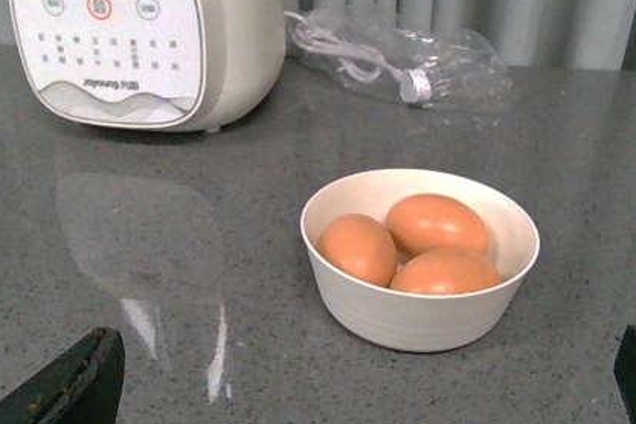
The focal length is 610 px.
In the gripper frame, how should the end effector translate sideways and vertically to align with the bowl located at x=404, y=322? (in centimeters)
You'd move 3.5 cm to the right and 11.2 cm down.

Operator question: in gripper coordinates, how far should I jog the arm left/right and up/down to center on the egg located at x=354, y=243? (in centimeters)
Aligning the claw with the egg located at x=354, y=243 in the gripper's frame takes 1.4 cm to the right and 9.7 cm down.

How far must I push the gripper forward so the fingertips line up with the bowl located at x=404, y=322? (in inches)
The bowl located at x=404, y=322 is 5.4 in ahead.

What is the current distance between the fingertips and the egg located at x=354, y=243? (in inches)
roughly 8.0 in

